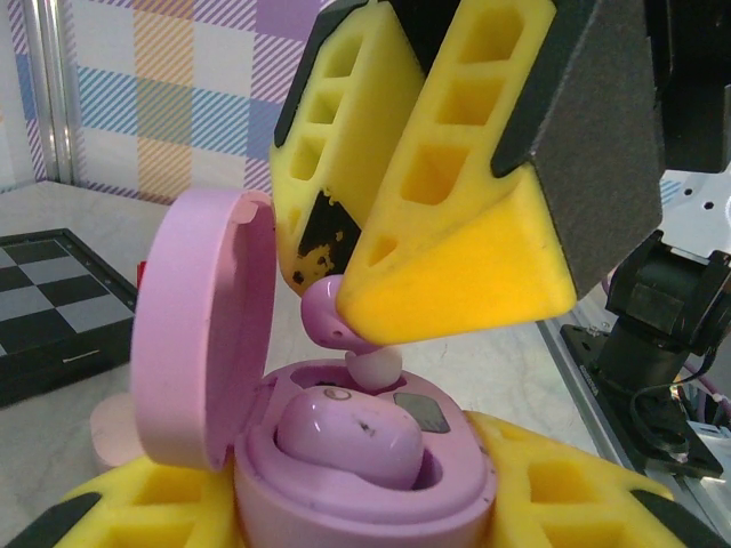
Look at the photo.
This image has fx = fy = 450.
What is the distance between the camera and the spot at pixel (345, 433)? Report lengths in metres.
0.058

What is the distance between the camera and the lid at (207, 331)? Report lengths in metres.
0.047

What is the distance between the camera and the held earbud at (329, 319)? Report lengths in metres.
0.080

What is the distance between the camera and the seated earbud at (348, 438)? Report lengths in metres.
0.058

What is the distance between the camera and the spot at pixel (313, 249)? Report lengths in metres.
0.092

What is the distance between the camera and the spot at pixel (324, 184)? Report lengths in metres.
0.090

